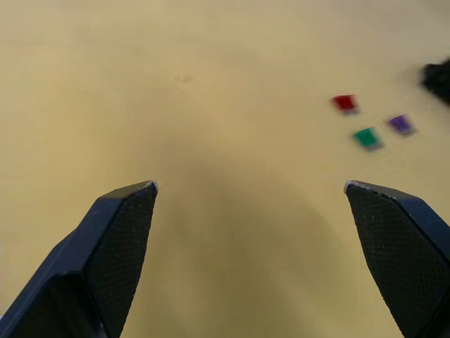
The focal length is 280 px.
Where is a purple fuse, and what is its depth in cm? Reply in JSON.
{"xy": [401, 123], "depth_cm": 22.4}
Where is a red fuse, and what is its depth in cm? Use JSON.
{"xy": [344, 102], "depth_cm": 22.4}
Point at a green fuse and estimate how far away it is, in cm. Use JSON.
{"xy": [366, 136], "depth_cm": 20.9}
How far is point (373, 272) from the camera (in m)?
0.085
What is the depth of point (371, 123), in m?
0.219
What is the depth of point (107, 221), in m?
0.066
